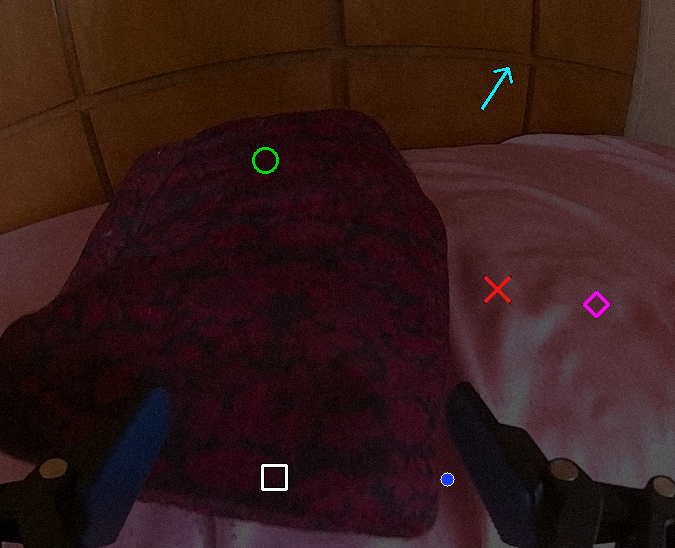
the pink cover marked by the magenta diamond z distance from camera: 31 cm.
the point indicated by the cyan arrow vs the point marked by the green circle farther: The point indicated by the cyan arrow.
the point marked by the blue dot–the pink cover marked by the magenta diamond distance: 22 cm.
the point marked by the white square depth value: 12 cm.
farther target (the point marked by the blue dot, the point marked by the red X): The point marked by the red X.
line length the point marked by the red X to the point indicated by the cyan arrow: 49 cm.
